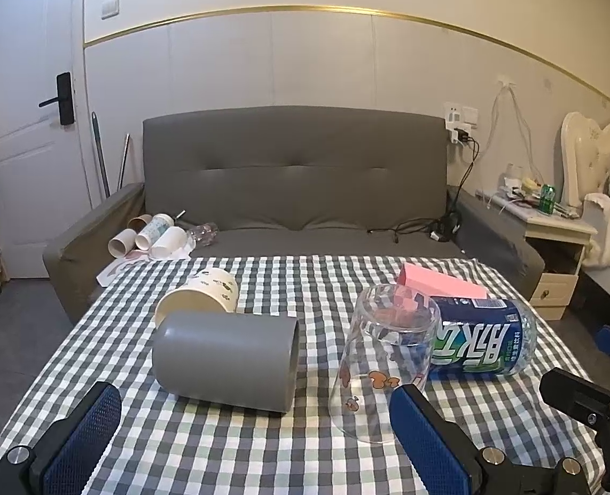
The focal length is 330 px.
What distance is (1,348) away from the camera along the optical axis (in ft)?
2.885

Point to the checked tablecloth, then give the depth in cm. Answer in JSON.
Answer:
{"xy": [245, 466], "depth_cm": 17.8}

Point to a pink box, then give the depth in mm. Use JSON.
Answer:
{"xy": [440, 285], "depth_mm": 308}

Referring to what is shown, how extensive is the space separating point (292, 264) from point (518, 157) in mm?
1380

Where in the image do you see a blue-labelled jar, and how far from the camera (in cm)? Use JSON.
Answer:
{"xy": [481, 344], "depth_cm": 23.5}

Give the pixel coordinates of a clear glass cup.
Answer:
(384,360)

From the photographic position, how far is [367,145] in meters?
1.143

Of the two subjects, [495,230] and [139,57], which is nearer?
[495,230]

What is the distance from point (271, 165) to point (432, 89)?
2.421 feet

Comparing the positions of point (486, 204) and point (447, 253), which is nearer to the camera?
point (447, 253)

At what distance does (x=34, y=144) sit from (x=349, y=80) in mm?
1452

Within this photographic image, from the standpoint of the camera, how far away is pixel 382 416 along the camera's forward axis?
0.194 m

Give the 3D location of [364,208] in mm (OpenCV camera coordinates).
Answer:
(219, -143, 1186)

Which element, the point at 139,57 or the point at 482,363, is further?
the point at 139,57

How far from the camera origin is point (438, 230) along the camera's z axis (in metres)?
1.159

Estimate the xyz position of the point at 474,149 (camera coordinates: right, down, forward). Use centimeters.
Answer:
(73.0, -43.4, 122.7)

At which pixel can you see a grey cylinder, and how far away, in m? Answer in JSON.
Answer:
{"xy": [227, 362], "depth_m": 0.199}

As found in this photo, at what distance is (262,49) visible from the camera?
1.089m

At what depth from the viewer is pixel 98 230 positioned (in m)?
0.875

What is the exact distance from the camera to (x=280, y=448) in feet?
0.637

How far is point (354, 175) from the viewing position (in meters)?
1.163

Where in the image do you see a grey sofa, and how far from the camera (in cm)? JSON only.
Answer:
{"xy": [294, 189], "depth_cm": 116.8}

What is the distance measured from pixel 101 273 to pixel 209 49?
0.919 metres
